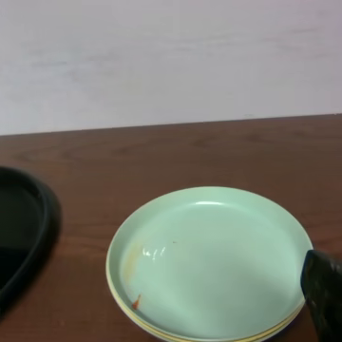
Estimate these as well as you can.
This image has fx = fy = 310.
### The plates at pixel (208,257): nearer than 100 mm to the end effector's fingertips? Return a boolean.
False

